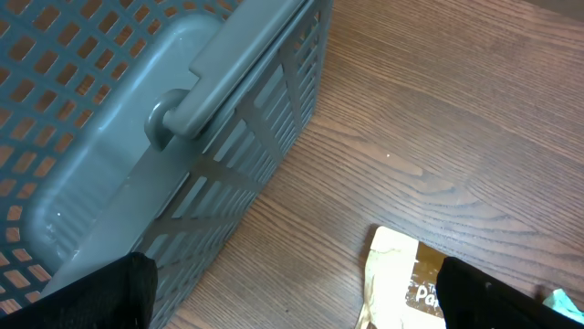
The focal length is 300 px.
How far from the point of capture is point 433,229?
333 mm

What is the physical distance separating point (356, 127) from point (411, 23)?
0.523 feet

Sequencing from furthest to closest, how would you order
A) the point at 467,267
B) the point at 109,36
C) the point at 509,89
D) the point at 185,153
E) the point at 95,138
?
the point at 95,138
the point at 509,89
the point at 109,36
the point at 185,153
the point at 467,267

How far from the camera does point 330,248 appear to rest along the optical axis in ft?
1.125

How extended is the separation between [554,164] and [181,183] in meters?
0.400

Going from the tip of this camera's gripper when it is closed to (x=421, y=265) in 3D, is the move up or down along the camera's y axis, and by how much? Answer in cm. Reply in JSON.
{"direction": "down", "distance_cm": 7.0}

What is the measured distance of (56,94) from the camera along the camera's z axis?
32.0 cm

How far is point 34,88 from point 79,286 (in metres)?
0.328

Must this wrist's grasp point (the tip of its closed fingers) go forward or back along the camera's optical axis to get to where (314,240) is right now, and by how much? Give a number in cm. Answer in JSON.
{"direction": "forward", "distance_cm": 25.1}

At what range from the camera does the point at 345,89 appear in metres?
0.378

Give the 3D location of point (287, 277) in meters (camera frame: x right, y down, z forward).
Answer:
(-0.006, 0.130, 0.343)

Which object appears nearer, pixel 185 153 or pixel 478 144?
pixel 185 153

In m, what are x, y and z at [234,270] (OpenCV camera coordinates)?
(-0.069, 0.126, 0.351)

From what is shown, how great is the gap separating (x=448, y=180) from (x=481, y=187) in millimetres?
36

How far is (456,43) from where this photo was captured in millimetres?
372

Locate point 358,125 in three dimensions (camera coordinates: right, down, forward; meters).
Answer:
(0.081, -0.049, 0.367)

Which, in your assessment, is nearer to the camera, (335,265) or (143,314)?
(143,314)

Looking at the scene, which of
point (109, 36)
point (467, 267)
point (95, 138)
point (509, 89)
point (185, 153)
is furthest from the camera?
point (95, 138)

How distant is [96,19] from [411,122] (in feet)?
1.212

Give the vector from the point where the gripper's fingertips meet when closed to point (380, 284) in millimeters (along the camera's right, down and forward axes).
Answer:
(91, 89, 209)

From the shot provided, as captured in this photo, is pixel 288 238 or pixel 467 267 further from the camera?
pixel 288 238

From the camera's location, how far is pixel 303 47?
0.592ft

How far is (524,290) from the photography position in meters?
0.310

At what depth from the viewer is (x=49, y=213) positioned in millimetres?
369

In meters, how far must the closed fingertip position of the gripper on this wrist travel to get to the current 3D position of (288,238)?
0.261

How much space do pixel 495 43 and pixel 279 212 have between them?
34.1 cm

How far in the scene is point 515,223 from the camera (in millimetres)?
323
